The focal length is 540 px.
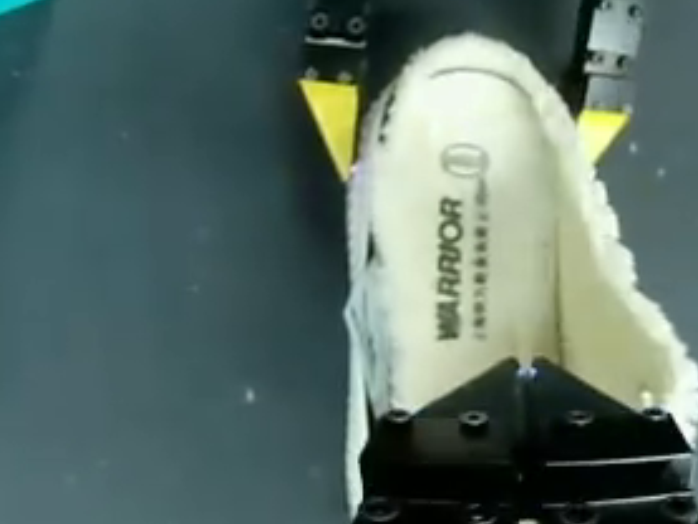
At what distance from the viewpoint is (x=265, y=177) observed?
21.2cm

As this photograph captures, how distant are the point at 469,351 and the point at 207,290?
0.106 metres

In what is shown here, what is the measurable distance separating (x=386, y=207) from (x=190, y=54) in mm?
113

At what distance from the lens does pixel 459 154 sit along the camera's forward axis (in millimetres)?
175

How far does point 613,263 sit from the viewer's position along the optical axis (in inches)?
5.54

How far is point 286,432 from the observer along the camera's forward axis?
216mm

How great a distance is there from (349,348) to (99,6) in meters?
0.188

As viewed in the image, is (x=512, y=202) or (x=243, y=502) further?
(x=243, y=502)

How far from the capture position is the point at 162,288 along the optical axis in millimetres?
213

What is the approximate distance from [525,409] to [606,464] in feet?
0.069

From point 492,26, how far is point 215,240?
14.9 centimetres

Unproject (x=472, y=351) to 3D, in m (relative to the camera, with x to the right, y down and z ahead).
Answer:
(0.041, 0.031, 0.179)

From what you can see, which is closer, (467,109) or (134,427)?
(467,109)

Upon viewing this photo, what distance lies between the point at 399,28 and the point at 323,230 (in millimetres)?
90

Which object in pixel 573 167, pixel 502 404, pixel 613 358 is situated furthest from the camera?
pixel 573 167

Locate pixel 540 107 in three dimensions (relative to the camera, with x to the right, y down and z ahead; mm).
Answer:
(64, -52, 166)

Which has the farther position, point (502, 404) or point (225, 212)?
point (225, 212)

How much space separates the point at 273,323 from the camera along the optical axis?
0.703ft

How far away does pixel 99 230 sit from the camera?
0.696 feet

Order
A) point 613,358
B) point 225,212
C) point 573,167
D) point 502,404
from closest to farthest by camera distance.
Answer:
point 502,404, point 613,358, point 573,167, point 225,212

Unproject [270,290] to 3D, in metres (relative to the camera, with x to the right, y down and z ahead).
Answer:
(-0.032, 0.012, 0.214)

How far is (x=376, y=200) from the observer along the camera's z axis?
0.570ft

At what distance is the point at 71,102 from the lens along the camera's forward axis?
21.0cm
